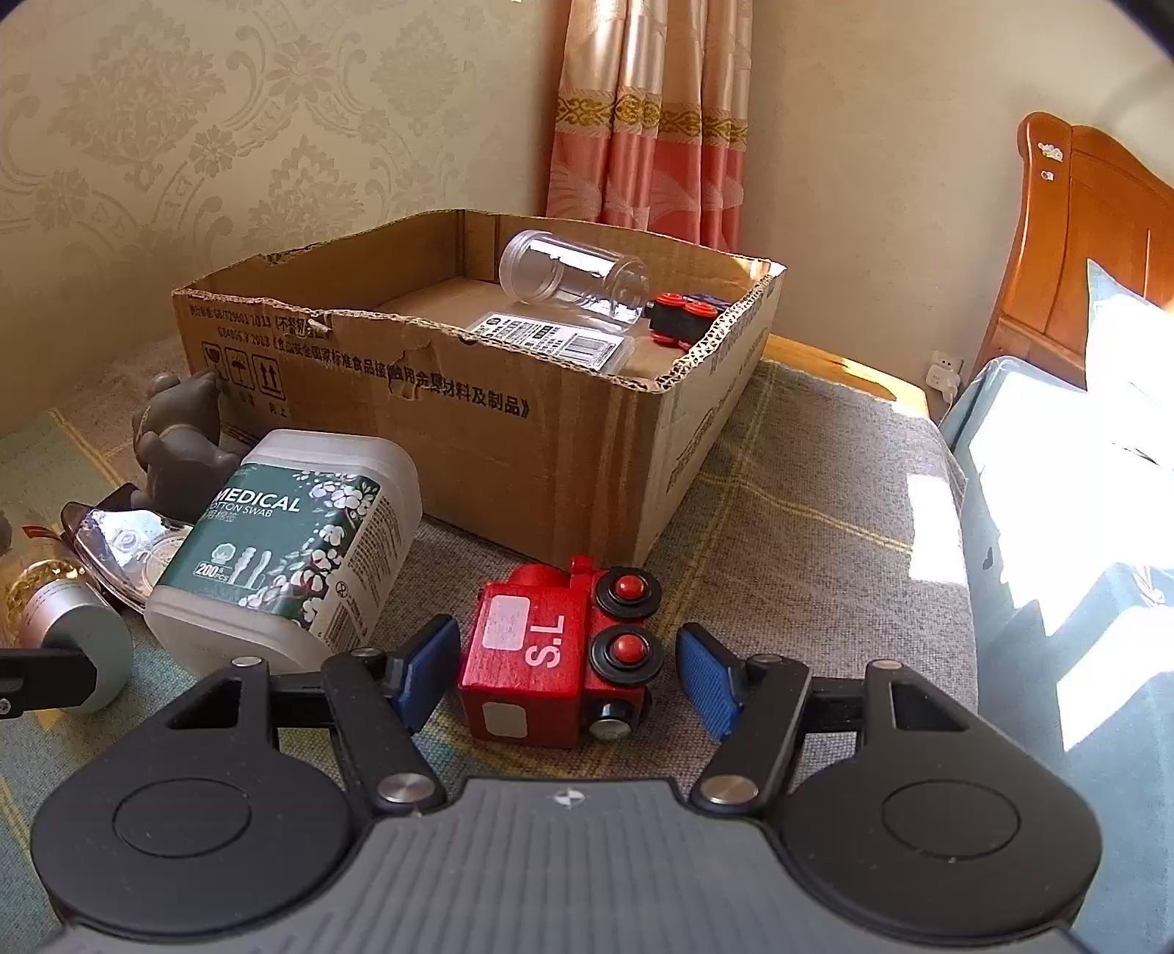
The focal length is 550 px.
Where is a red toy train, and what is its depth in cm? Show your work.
Pixel: (560, 657)
Edges: (470, 642), (662, 660)
Apparent span = sqrt((662 - 470)**2 + (660 - 642)**2) = 193 px
Actual span ~ 4.8 cm
Distance from the camera = focal length * actual span / apparent span = 550 * 4.8 / 193 = 13.7 cm
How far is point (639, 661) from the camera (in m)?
0.122
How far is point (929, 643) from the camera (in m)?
0.172
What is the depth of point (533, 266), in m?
0.338
